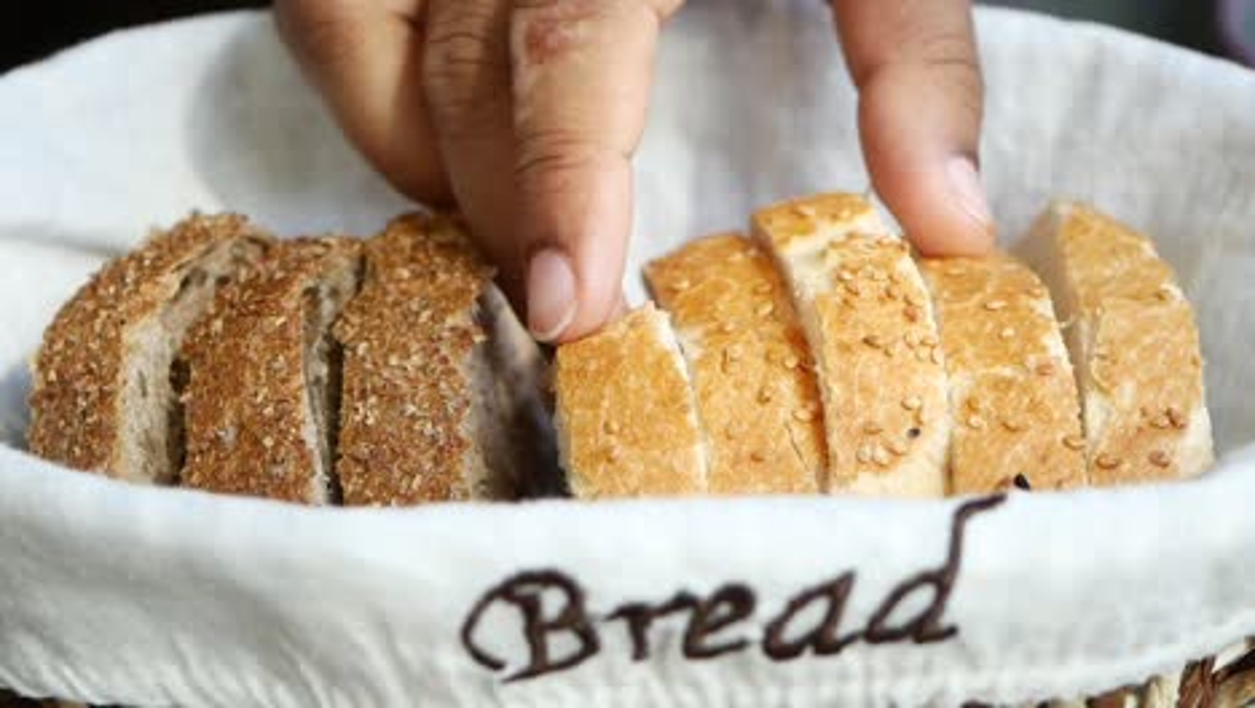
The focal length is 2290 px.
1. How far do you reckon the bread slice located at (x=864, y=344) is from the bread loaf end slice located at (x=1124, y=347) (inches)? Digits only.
1.8
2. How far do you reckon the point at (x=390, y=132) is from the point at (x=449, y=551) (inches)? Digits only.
5.7
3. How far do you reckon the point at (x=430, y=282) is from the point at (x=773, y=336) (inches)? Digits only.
2.4
